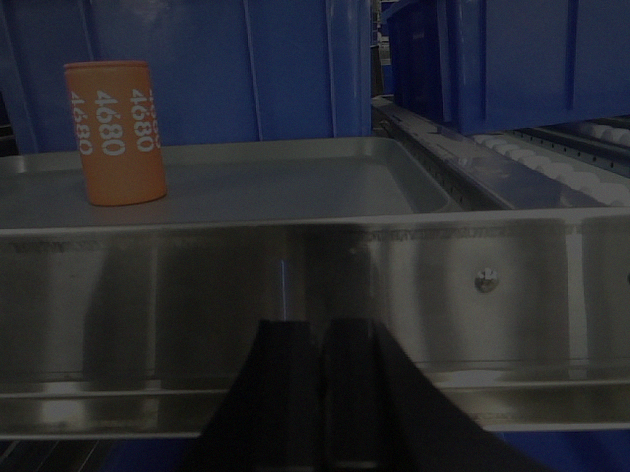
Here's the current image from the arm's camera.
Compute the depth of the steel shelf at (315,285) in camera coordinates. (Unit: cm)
20

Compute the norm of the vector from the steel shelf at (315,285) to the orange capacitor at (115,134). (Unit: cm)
16

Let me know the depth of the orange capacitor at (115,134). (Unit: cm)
28

